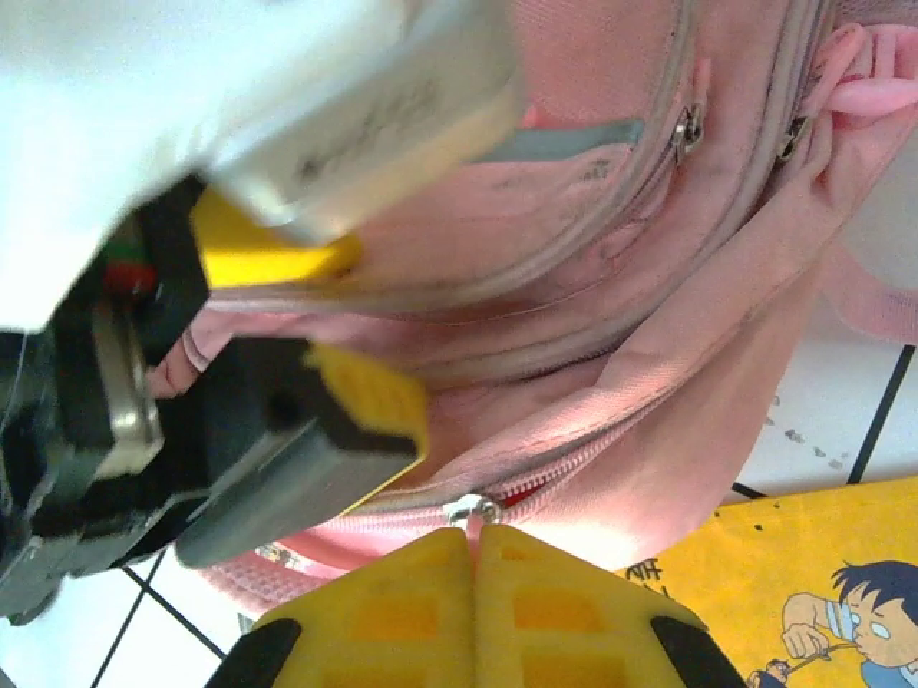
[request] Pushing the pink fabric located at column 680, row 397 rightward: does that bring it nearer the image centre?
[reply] no
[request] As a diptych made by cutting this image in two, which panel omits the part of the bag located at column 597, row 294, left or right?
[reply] left
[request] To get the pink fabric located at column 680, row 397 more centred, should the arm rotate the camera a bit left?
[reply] no
